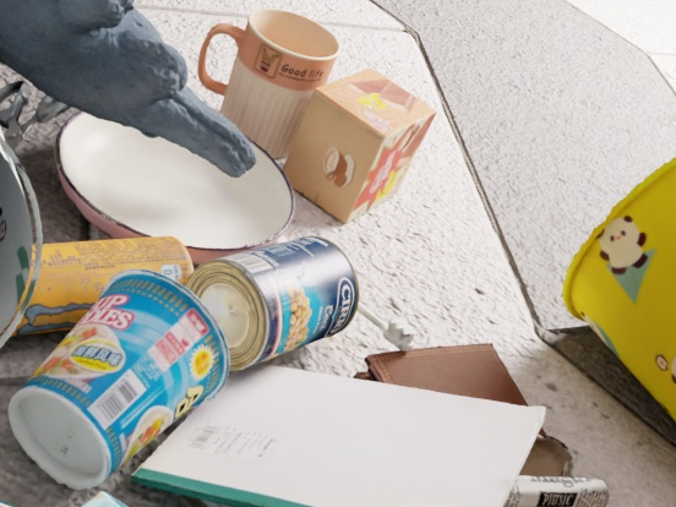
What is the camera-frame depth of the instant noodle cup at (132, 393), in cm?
66.5
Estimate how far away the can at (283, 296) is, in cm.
77.0
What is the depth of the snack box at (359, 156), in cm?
97.6
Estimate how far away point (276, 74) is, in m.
0.955
